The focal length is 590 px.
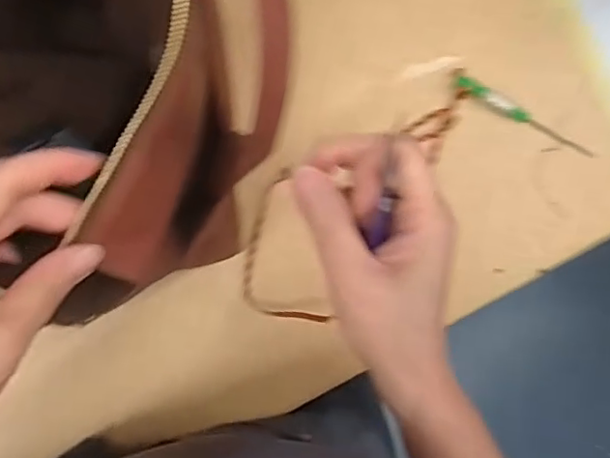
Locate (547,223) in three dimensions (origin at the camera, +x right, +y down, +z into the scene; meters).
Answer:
(0.200, -0.004, 0.470)

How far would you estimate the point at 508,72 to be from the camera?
0.471 meters

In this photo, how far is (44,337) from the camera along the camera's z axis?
45.0 centimetres

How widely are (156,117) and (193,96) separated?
0.025 m

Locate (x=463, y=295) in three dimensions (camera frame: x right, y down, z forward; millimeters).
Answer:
(132, 55, 480)

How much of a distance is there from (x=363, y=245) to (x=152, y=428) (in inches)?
11.48

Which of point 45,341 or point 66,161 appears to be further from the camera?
point 45,341

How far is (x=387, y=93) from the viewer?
0.474 metres

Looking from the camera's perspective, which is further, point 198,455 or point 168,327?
point 168,327

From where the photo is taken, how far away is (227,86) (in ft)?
0.990

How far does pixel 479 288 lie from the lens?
0.478 m

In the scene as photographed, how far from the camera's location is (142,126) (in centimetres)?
27.3

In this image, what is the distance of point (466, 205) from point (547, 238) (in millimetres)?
72

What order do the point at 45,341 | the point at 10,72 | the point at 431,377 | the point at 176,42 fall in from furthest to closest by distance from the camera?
the point at 45,341 > the point at 10,72 > the point at 431,377 > the point at 176,42

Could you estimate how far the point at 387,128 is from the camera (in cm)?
47.0

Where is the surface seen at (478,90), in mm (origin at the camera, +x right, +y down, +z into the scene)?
(139, -111, 460)

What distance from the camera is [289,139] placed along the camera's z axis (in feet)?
1.535

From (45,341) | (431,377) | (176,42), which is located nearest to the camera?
(176,42)

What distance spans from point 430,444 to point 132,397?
0.862ft

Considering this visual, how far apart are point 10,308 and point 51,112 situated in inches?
6.53

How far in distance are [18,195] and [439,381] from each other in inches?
8.49

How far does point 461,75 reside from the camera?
0.470 metres

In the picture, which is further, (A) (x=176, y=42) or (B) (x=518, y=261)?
(B) (x=518, y=261)
